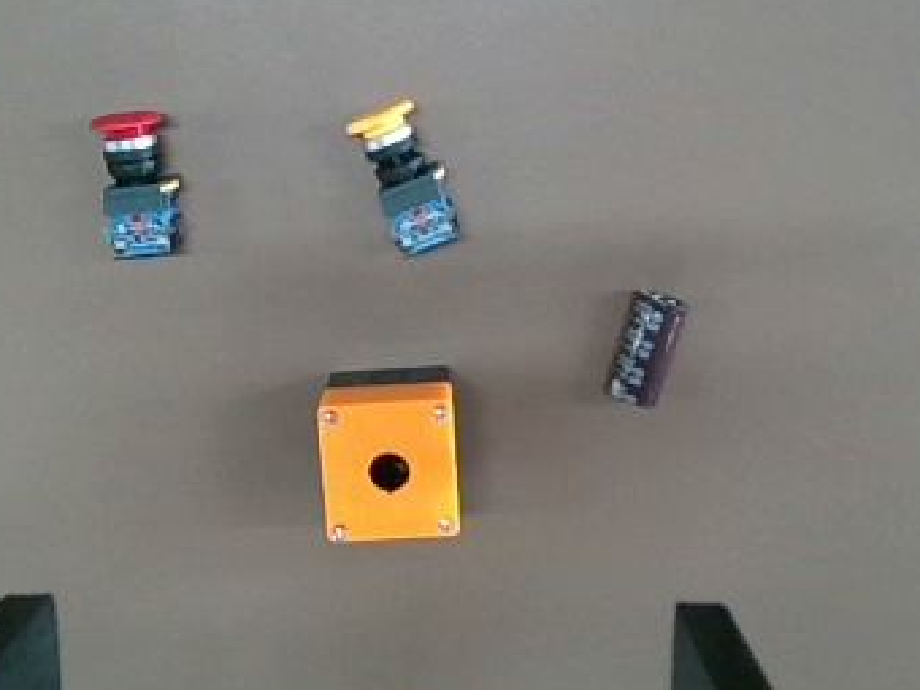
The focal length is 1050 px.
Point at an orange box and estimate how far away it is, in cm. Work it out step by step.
Position in the image: (388, 420)
Opposite edges: (319, 458), (454, 451)
Apparent size = √((454 - 319)² + (458 - 451)²) = 135 px
True size ≈ 7.3 cm
Depth = focal length × true size / apparent size = 1050 × 7.3 / 135 = 56.8 cm
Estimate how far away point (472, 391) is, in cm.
61.8
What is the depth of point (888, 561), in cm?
63.8
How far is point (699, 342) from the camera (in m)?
0.613
